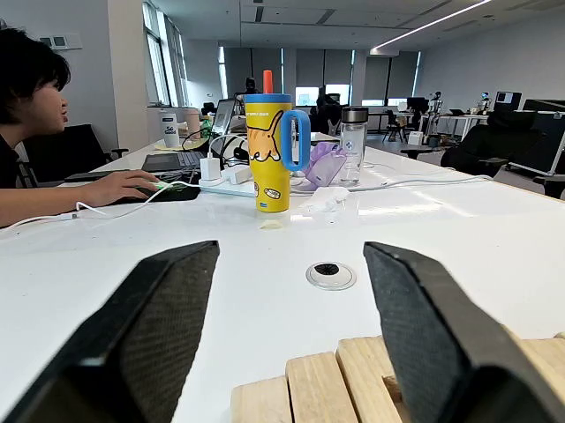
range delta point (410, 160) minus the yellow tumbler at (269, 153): 52.5 cm
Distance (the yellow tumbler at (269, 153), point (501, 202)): 49.7 cm
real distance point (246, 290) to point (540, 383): 27.3 cm
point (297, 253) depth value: 37.4 cm
